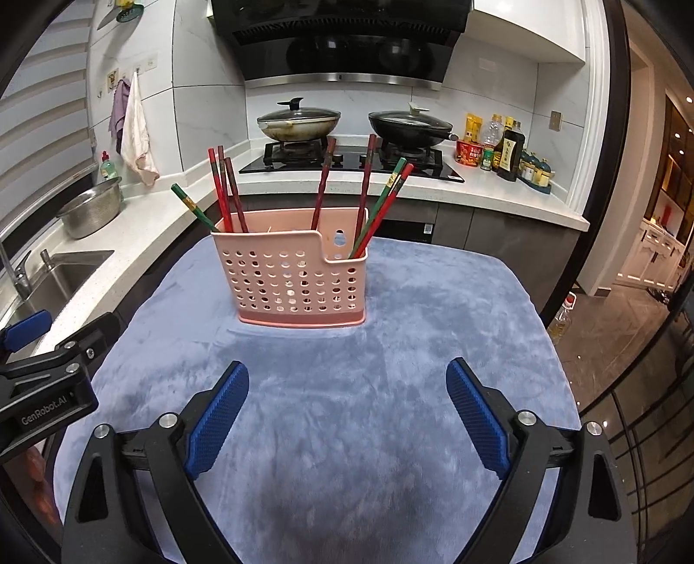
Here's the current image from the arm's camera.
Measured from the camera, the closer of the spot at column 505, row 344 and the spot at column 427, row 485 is the spot at column 427, row 485.
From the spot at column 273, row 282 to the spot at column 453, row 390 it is twenty-seven centimetres.
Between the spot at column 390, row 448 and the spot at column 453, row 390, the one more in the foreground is the spot at column 453, row 390.
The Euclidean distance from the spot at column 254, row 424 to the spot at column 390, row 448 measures fourteen centimetres.
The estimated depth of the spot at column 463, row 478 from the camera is twenty centimetres.
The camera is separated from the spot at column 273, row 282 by thirty-two centimetres.
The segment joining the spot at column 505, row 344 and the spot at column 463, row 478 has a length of twenty centimetres.
